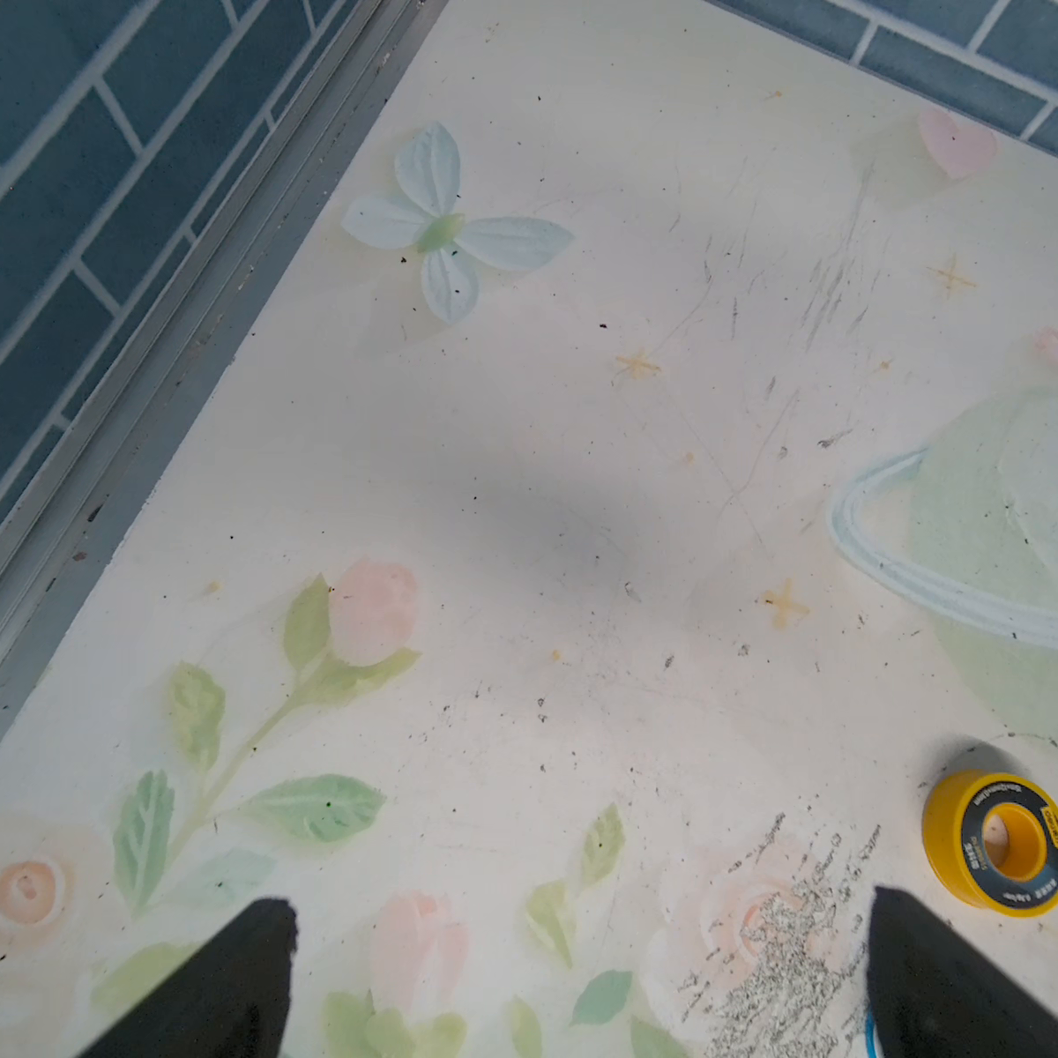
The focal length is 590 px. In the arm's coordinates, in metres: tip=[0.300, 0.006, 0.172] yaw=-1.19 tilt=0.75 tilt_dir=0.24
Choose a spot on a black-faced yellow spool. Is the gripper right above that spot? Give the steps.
Black-faced yellow spool: pixel (998, 843)
Going straight down, the gripper lands at: (526, 802)
Offset right in the image ≈ 0.208 m
Offset up in the image ≈ -0.018 m
Image right, in the arm's axes = (cos(yaw), sin(yaw)) = (cos(-1.19), sin(-1.19)) = (0.372, -0.928)
Image up, in the arm's axes = (-sin(yaw), cos(yaw)) = (0.928, 0.372)
Move = offset right × image right + offset up × image up = 0.208 × (0.372, -0.928) + (-0.018) × (0.928, 0.372) = (0.061, -0.200) m
Target = tip + move = (0.300, 0.006) + (0.061, -0.200) = (0.361, -0.194) m
Length of the move = √(0.061² + (-0.200)²) = 0.209 m
Lined up (within 0.02 m)? 0.209 ≥ 0.02, so no
